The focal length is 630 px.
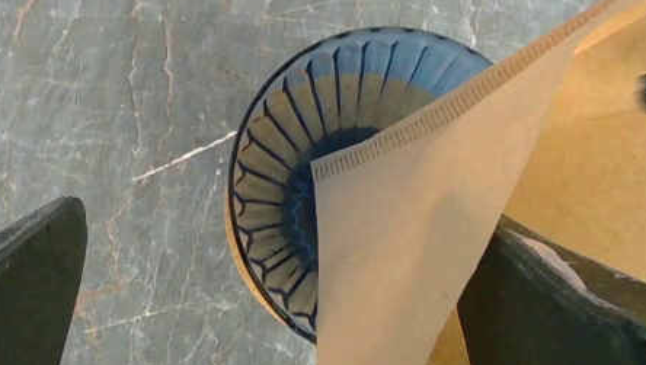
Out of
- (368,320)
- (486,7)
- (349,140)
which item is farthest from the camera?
(486,7)

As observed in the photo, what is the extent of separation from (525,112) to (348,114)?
8.7 cm

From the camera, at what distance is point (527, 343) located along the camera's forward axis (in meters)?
0.11

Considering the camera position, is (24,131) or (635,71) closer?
(635,71)

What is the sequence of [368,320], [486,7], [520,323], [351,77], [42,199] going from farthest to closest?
1. [486,7]
2. [42,199]
3. [351,77]
4. [368,320]
5. [520,323]

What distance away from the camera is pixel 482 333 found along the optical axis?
12.6 cm

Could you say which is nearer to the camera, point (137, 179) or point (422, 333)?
point (422, 333)

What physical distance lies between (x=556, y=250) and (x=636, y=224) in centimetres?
4.8

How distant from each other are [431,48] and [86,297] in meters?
0.26

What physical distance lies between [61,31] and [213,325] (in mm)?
199

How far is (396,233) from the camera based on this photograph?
0.15m

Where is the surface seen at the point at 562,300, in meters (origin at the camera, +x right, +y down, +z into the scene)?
(0.033, 0.016, 0.093)

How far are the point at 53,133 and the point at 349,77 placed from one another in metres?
0.24

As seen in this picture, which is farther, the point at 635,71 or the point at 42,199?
the point at 42,199

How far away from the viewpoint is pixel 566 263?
103 millimetres

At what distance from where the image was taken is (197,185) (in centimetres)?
36.8

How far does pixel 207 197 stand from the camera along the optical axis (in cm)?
36.9

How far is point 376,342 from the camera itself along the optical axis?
0.14 meters

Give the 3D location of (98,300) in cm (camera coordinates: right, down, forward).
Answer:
(-12.8, 6.7, 35.3)

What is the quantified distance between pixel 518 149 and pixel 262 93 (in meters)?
0.08

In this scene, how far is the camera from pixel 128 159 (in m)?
0.36

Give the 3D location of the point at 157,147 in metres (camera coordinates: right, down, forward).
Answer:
(-0.099, -0.021, 0.368)

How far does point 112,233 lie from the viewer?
1.176 feet
